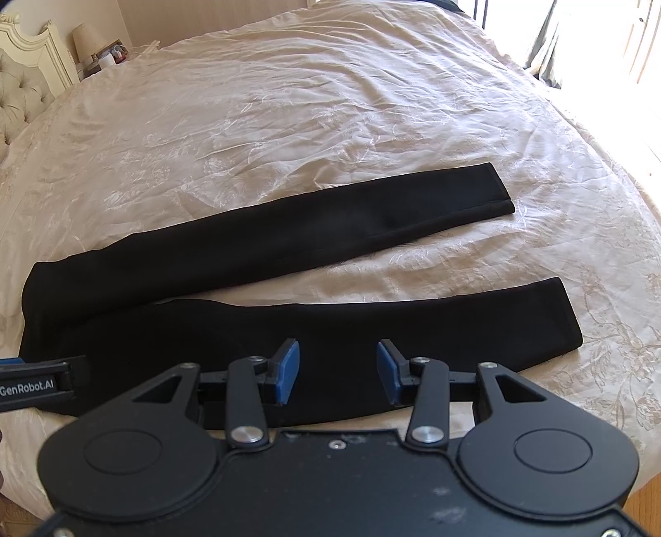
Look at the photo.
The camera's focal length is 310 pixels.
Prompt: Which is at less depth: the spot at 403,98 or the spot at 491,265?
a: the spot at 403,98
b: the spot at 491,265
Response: b

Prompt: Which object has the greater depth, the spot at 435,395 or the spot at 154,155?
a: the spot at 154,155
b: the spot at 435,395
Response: a

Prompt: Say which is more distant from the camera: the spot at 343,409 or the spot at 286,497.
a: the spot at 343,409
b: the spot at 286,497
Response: a

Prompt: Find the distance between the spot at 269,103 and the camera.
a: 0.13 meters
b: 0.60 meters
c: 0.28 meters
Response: b

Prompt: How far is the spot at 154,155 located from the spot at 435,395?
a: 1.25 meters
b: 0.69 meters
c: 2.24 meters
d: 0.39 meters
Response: b

